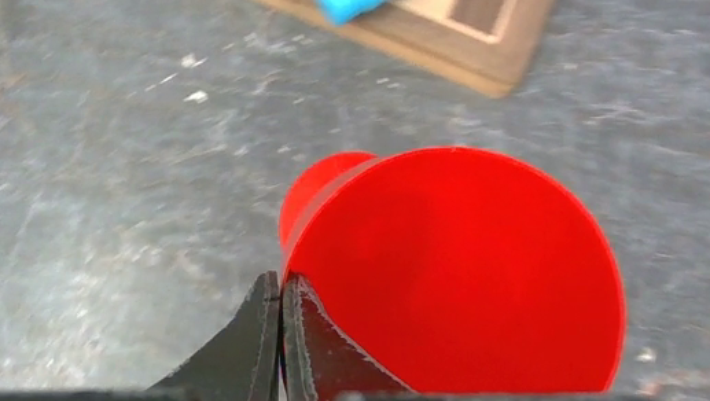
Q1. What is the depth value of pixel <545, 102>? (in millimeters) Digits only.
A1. 394

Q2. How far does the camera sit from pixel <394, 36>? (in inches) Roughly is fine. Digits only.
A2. 14

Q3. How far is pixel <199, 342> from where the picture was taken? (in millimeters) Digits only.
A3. 344

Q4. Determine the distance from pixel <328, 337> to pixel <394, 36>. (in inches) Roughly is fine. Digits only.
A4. 12

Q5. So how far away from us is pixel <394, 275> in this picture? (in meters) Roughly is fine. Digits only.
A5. 0.19

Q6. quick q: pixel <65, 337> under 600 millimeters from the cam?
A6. yes

